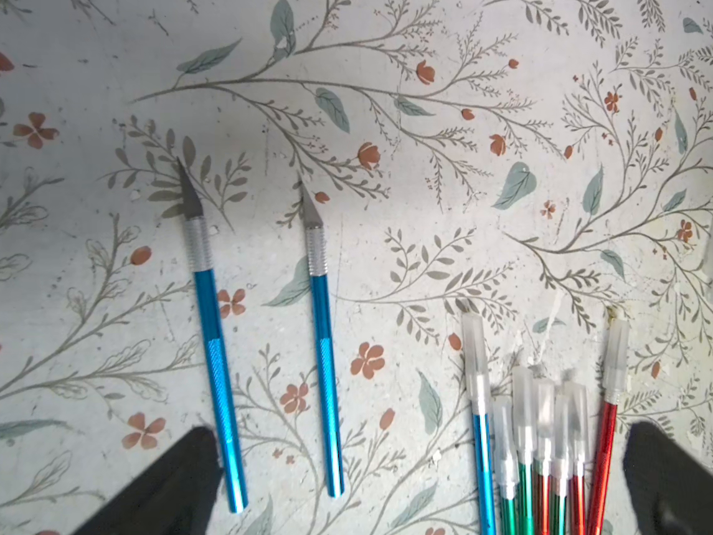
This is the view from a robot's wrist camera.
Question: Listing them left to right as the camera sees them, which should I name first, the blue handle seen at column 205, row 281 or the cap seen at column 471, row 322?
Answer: the blue handle

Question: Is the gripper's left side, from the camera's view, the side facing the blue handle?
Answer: yes

